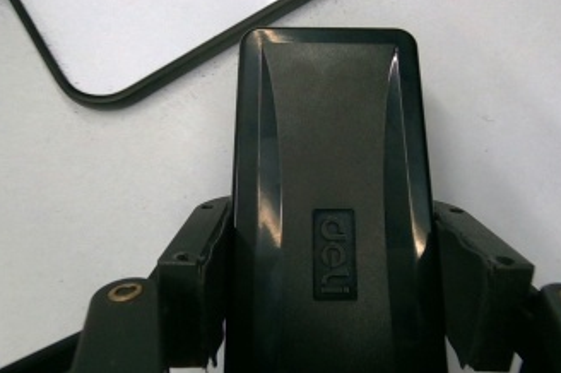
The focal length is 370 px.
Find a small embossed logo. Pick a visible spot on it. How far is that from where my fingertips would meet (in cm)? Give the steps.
Where the fingertips would meet: pixel (317, 218), depth ≈ 11.2 cm
Small embossed logo: pixel (336, 267), depth ≈ 7.6 cm
Ahead = object depth - fingertip depth = 7.6 - 11.2 = -3.6 cm
Right of the fingertips ≈ 0.1 cm
Down from the fingertips ≈ 0.8 cm
Total distance = √(ahead² + right² + down²) = √((-3.6)² + 0.1² + 0.8²) = 3.7 cm
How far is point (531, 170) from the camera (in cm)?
11.7
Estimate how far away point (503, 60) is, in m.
0.128
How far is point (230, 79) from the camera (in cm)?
13.1
